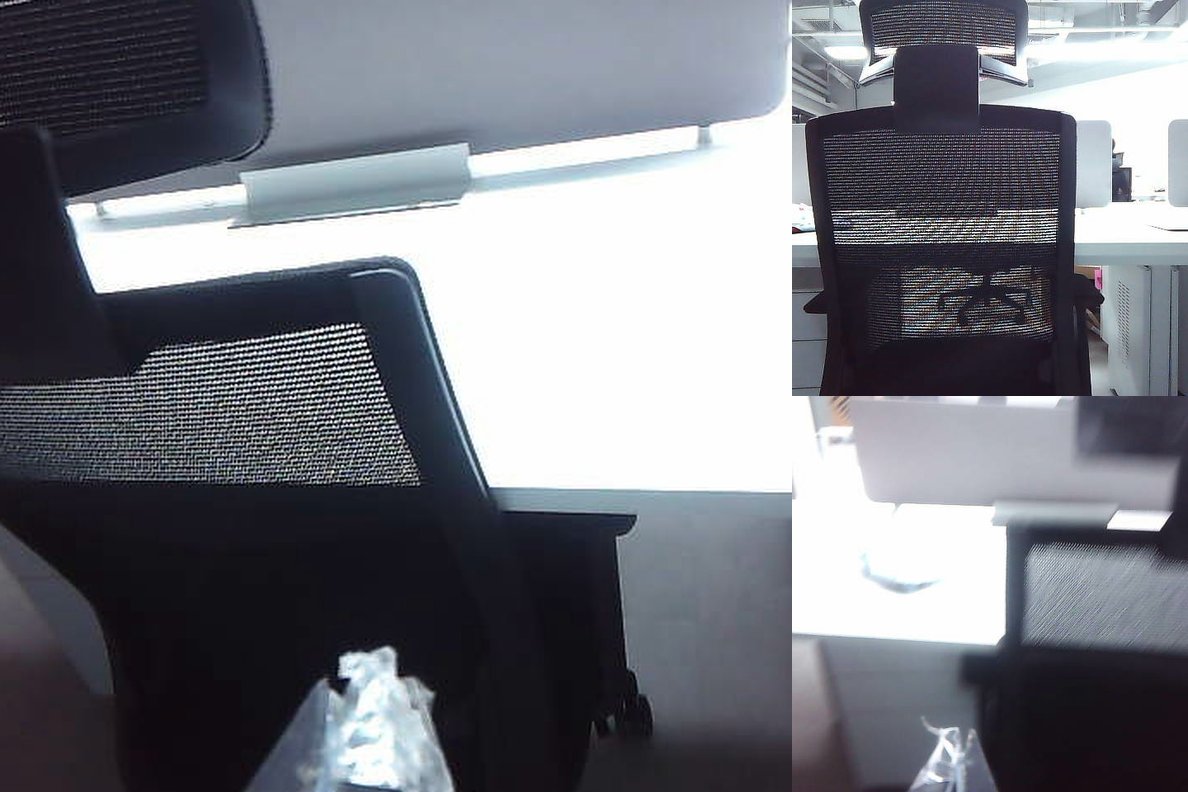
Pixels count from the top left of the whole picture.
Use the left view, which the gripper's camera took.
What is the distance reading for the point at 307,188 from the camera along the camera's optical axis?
120.9cm

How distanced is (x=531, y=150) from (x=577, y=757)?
2.697ft

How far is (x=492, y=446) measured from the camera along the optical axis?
62.9 centimetres

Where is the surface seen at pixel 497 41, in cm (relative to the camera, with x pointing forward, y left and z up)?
(105.4, -13.6, 48.0)

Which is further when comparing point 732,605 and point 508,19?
point 732,605

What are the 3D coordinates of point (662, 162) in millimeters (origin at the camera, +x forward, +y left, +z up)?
(1036, -355, 311)

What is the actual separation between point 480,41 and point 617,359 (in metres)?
0.59

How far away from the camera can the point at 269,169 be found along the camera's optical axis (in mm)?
1219

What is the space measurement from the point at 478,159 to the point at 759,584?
2.868 feet

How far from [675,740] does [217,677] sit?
2.458ft

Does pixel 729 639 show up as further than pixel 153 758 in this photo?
Yes

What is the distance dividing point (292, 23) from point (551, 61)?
0.37 meters

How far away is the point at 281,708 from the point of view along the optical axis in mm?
773

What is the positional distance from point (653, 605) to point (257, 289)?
3.822 feet

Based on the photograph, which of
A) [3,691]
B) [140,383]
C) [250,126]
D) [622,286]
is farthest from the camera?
[3,691]

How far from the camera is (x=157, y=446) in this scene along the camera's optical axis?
56.2cm

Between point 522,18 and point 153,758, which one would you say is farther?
point 522,18

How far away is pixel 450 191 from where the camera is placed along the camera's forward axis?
1.12 meters

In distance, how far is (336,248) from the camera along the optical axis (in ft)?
3.44

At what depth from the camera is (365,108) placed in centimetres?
115.7

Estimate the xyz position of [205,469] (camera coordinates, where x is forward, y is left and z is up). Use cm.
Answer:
(57.4, 13.8, -5.3)

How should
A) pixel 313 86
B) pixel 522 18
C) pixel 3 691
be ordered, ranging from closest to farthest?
pixel 522 18 < pixel 313 86 < pixel 3 691

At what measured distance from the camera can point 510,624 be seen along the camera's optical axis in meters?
0.62
